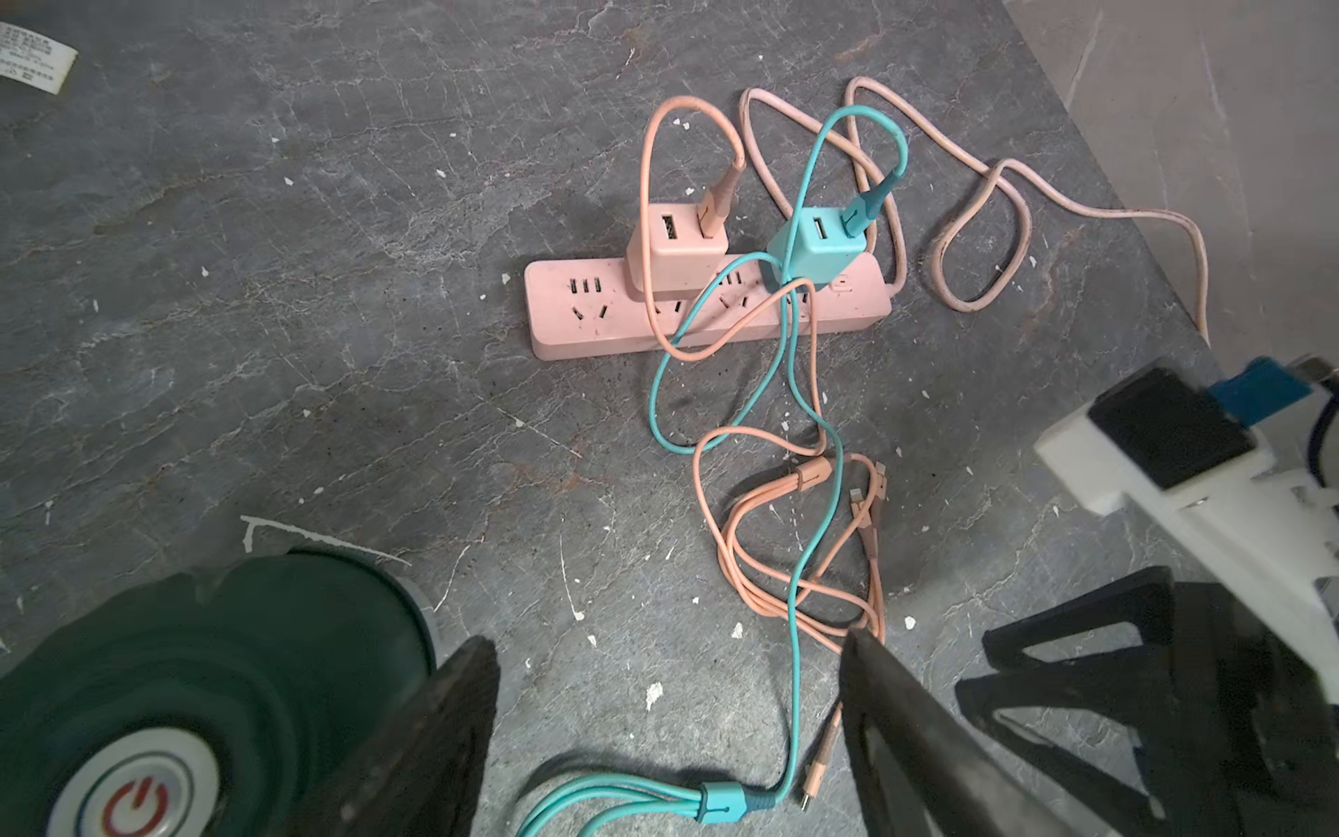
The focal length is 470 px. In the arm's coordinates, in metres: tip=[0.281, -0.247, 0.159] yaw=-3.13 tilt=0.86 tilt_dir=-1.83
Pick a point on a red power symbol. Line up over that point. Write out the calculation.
Red power symbol: pixel (137, 800)
Spot straight below the gripper: (577, 617)
Gap right in the picture ≈ -0.098 m
Gap up in the picture ≈ -0.023 m
Picture right, in the arm's axes = (cos(yaw), sin(yaw)) = (cos(-3.13), sin(-3.13)) = (-1.000, -0.012)
Picture up, in the arm's axes = (-sin(yaw), cos(yaw)) = (0.012, -1.000)
Move = gap right × picture right + gap up × picture up = -0.098 × (-1.000, -0.012) + (-0.023) × (0.012, -1.000) = (0.098, 0.024) m
Target = tip + move = (0.281, -0.247) + (0.098, 0.024) = (0.379, -0.223) m
Distance to move = √(0.098² + 0.024²) = 0.101 m
Lined up before the move (within 0.02 m)? 0.101 ≥ 0.02, so no
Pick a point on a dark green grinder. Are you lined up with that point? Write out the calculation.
Dark green grinder: pixel (217, 653)
Spot straight below the gripper: (577, 617)
Gap right in the picture ≈ -0.092 m
Gap up in the picture ≈ 0.001 m
Picture right, in the arm's axes = (cos(yaw), sin(yaw)) = (cos(-3.13), sin(-3.13)) = (-1.000, -0.012)
Picture up, in the arm's axes = (-sin(yaw), cos(yaw)) = (0.012, -1.000)
Move = gap right × picture right + gap up × picture up = -0.092 × (-1.000, -0.012) + 0.001 × (0.012, -1.000) = (0.092, 0.000) m
Target = tip + move = (0.281, -0.247) + (0.092, 0.000) = (0.373, -0.247) m
Distance to move = √(0.092² + 0.000²) = 0.092 m
Lined up (within 0.02 m)? 0.092 ≥ 0.02, so no
